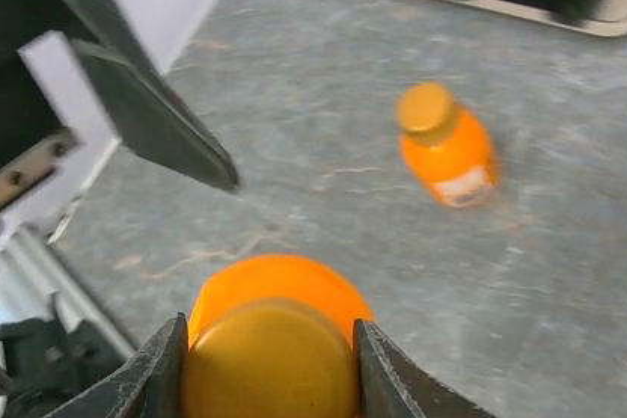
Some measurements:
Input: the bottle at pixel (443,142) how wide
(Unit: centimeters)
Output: 5.9 cm wide.
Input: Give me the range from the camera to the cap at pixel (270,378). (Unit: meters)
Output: Roughly 0.126 m.
